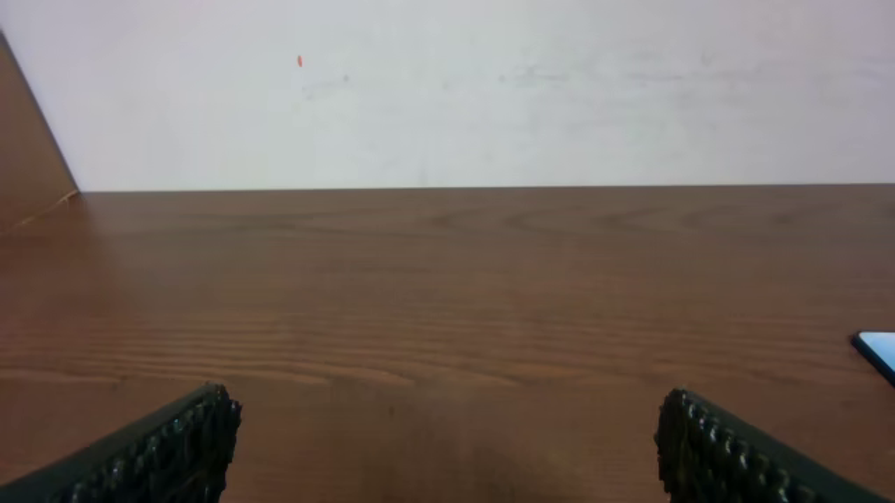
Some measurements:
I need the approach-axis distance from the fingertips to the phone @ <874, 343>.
It's 7.9 in.
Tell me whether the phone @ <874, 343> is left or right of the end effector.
I'd say right.
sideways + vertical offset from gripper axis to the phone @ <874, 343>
Go 12.4 in right and 5.4 in down.
